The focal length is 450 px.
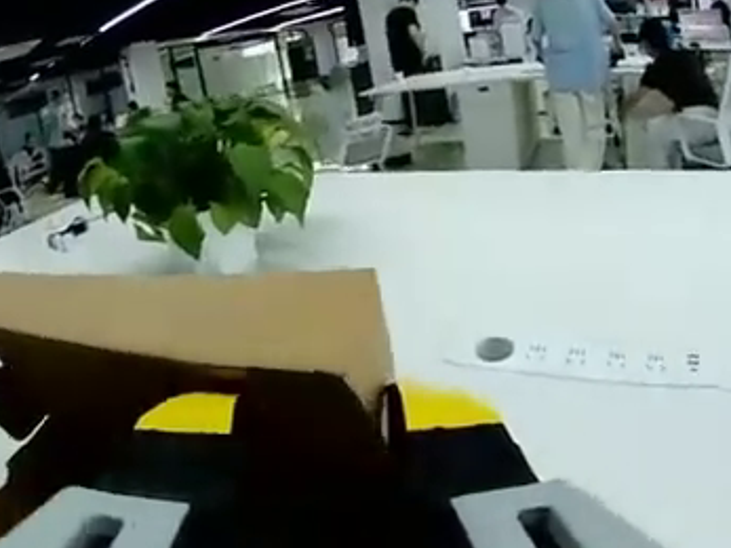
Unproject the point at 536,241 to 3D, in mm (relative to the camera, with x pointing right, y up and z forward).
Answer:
(252, 40, 622)

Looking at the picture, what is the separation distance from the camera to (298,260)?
711 millimetres

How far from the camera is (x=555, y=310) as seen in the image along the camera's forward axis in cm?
47.3

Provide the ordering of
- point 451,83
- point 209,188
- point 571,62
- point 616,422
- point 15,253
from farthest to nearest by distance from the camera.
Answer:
point 451,83
point 571,62
point 15,253
point 209,188
point 616,422

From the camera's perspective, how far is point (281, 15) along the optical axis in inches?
191.09

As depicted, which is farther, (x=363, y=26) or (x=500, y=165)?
(x=363, y=26)

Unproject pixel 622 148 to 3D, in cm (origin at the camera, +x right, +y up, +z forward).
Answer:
(166.7, 71.2, 242.1)

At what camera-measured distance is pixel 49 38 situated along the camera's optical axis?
406.5 cm

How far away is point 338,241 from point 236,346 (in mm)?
645

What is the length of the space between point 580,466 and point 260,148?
524mm

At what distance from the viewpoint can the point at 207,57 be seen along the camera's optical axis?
15.445 feet

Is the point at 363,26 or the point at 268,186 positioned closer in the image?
the point at 268,186

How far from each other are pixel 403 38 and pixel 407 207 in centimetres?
450.8

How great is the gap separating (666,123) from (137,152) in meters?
2.753

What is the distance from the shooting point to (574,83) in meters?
2.148

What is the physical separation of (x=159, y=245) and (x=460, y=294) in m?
0.657

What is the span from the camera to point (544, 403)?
1.188 ft

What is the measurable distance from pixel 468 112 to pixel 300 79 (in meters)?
2.959

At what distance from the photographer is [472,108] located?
2.893m

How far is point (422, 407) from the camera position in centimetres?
10.5

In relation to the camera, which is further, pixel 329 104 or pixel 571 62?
pixel 329 104

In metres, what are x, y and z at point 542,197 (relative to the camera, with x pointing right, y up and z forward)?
(0.325, 0.129, 0.759)

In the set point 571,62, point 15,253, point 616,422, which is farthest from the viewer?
point 571,62
